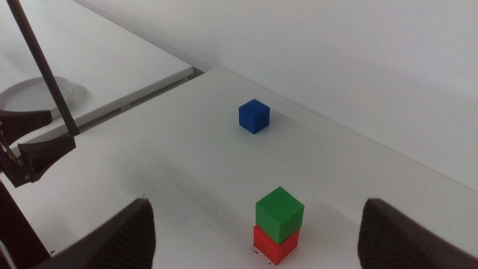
**Turn the image upside down: which of the green cube at pixel (279, 209) or the red cube at pixel (276, 251) would now appear higher?**
The red cube

**When a scanner sweeps this picture from top to bottom, does it reach the blue cube at pixel (255, 111) earlier than the red cube at pixel (276, 251)?**
Yes

**If someone viewed this photo upside down, would the blue cube at pixel (255, 111) look higher than the green cube at pixel (279, 209) to them?**
No

